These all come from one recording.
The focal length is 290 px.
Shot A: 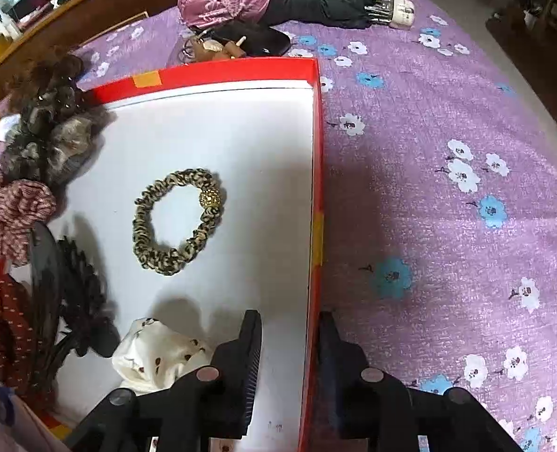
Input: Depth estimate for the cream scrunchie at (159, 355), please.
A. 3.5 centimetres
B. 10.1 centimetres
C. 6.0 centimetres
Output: B. 10.1 centimetres
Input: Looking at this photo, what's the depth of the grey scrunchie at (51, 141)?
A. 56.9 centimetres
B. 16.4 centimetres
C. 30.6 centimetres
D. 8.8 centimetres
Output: B. 16.4 centimetres
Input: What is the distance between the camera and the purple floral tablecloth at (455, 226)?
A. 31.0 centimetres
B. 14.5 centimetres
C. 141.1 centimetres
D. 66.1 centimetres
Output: B. 14.5 centimetres
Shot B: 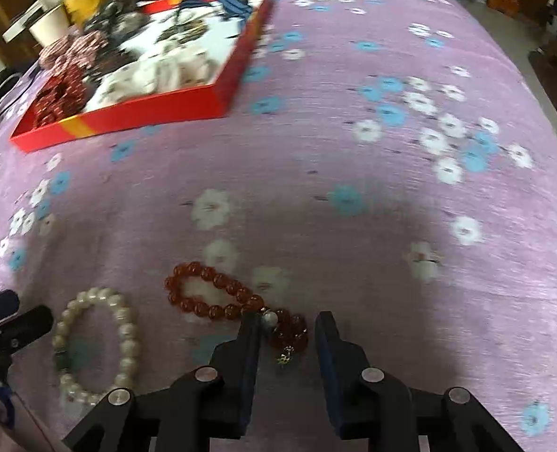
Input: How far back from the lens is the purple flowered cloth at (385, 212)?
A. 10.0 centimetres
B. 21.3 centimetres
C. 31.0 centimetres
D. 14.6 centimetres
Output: D. 14.6 centimetres
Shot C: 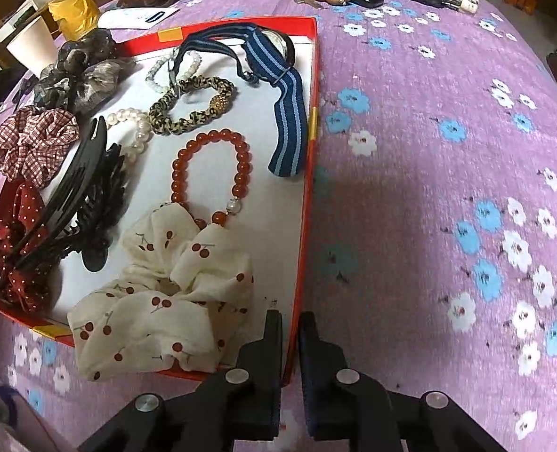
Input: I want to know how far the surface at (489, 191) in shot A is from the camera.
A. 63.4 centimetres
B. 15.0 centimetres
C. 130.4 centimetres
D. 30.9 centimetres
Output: B. 15.0 centimetres
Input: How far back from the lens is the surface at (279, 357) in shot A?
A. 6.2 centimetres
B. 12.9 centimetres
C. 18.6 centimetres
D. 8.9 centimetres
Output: B. 12.9 centimetres
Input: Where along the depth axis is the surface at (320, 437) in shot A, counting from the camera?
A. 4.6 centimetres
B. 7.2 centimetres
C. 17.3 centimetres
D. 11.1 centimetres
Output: D. 11.1 centimetres
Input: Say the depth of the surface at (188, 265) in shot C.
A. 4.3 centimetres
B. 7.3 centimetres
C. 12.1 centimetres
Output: C. 12.1 centimetres
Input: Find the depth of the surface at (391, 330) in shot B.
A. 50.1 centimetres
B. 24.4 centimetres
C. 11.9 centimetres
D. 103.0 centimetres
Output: C. 11.9 centimetres
